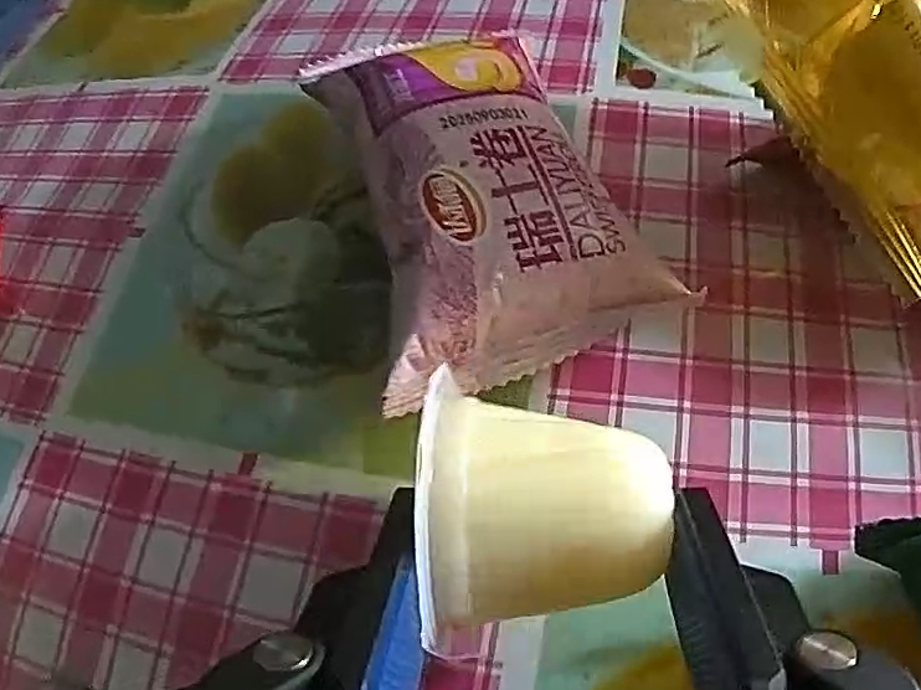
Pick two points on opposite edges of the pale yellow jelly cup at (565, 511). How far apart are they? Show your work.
Actual span ≈ 3.8 cm
Edges: (413, 511), (674, 511)
Span in pixels = 674 - 413 = 261 px
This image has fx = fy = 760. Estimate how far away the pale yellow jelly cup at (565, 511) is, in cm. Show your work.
Depth = focal length · actual span / span in pixels = 760 · 3.8 / 261 = 11.1 cm
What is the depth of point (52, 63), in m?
0.252
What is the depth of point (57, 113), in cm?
23.2
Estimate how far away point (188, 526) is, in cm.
14.9
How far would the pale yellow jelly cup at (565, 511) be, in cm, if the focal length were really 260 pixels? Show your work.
Depth = focal length · actual span / span in pixels = 260 · 3.8 / 261 = 3.8 cm
